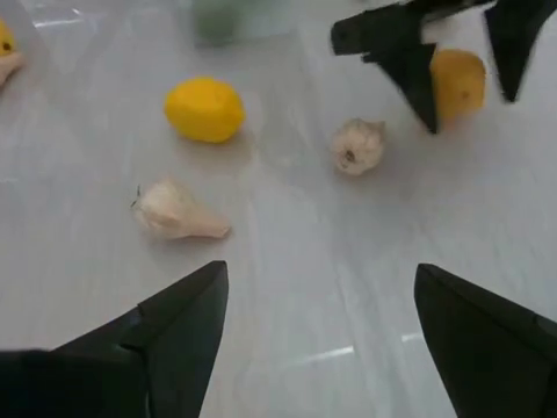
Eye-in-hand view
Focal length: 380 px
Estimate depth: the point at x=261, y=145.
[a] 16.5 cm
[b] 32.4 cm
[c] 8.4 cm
b
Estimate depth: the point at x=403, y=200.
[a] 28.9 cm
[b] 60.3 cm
a
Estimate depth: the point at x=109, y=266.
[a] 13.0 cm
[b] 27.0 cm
b
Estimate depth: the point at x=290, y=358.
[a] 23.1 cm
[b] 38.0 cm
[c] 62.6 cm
a
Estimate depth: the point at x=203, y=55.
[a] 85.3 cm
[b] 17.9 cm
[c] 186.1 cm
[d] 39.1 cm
d
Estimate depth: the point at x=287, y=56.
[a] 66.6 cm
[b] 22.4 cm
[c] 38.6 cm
c
